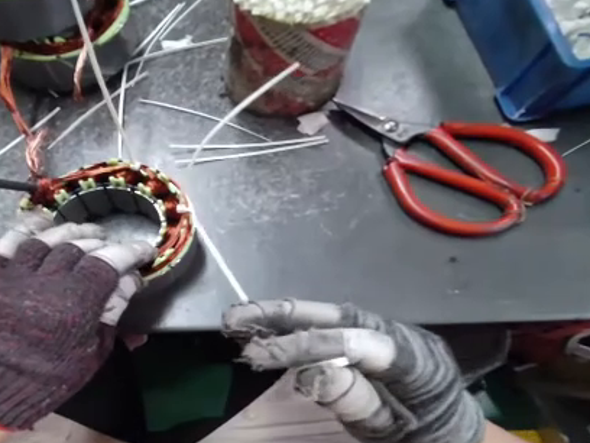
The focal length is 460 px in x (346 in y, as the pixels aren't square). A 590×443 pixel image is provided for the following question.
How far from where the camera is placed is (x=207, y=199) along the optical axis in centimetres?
37.4

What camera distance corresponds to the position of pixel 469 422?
0.791 ft

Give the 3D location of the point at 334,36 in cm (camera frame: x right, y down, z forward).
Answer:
(1.7, -14.7, 36.0)

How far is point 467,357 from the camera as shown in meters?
0.841

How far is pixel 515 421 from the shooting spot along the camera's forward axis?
3.537 feet

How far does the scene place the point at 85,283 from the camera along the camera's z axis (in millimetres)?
213

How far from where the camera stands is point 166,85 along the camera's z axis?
16.66 inches

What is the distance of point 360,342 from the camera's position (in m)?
0.201

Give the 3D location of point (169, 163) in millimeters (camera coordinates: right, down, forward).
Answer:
(-101, -62, 384)

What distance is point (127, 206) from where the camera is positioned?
0.346 m

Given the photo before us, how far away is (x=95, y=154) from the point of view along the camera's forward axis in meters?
0.378
